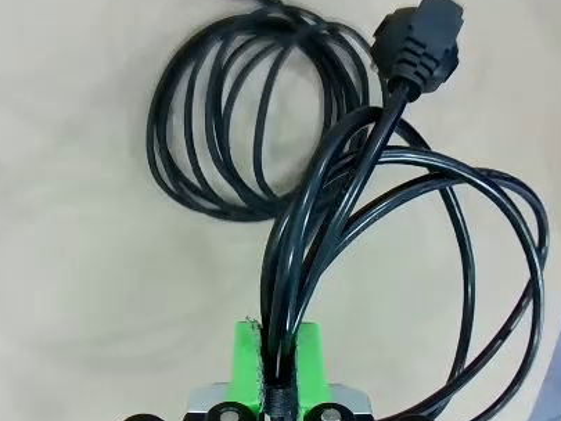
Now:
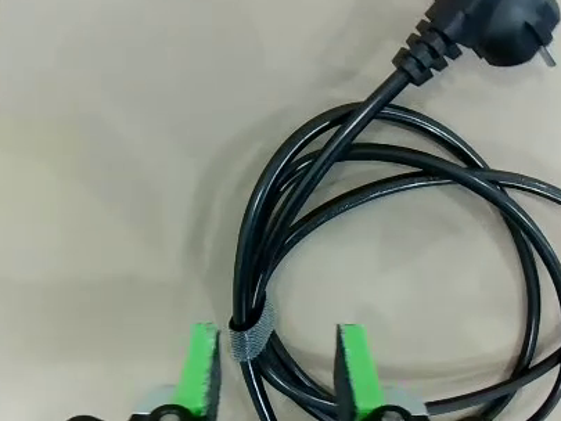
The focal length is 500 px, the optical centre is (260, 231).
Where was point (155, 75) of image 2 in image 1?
out of view
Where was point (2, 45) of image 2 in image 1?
out of view
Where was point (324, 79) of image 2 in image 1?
out of view
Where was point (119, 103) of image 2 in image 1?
out of view
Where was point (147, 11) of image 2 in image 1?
out of view
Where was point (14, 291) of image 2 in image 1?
out of view
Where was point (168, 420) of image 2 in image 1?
on the gripper
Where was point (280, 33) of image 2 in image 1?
out of view
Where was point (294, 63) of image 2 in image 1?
out of view
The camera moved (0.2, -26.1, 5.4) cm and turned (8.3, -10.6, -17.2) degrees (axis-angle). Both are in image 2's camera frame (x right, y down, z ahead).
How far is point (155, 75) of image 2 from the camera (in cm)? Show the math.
Match in image 1: out of view, so can't triangulate
Depth by eye ≈ 16.7 cm
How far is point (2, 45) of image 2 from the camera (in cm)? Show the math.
Match in image 1: out of view, so can't triangulate
Depth by eye ≈ 16.2 cm
